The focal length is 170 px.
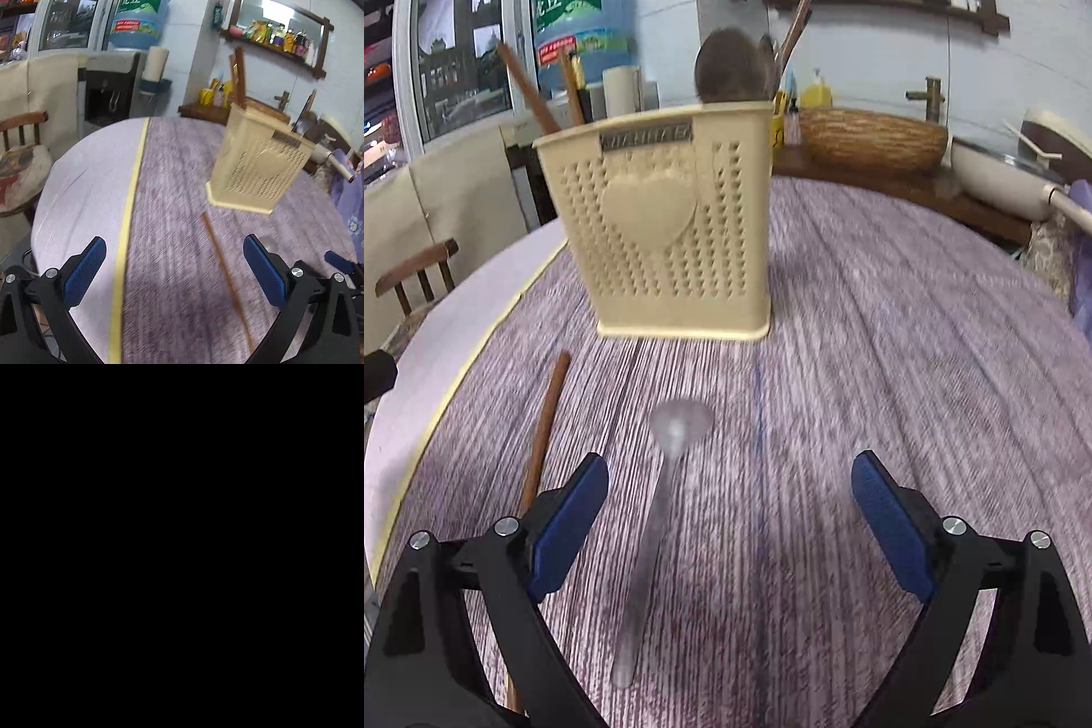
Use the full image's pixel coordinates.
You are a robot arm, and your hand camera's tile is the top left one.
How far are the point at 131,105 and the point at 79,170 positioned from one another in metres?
0.577

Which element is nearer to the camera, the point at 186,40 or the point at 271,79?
the point at 186,40

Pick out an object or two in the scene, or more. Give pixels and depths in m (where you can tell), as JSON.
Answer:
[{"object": "round table", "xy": [84, 179], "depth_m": 0.253}, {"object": "brown chopstick", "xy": [228, 277], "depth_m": 0.181}, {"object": "cream perforated utensil holder", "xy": [255, 165], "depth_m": 0.230}, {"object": "wooden chair", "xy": [17, 157]}]

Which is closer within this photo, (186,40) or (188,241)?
(188,241)

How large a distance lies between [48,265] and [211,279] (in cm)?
19.0

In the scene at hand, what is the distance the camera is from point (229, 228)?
246 mm

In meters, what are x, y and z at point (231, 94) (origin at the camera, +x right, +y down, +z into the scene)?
(0.269, -0.468, 0.809)

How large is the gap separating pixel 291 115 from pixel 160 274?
128.2cm

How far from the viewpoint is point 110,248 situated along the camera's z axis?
0.177m

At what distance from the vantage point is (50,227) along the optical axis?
0.169m

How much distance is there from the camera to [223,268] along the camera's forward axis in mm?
190

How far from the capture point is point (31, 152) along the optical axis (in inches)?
16.84

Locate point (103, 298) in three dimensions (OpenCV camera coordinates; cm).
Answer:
(-7.7, 11.5, 12.8)

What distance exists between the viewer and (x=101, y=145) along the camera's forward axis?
348 millimetres

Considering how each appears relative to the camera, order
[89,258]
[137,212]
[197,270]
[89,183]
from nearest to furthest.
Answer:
[89,258] < [197,270] < [137,212] < [89,183]

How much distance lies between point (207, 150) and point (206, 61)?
32.61 inches

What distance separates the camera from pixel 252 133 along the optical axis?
200mm

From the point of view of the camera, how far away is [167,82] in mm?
748
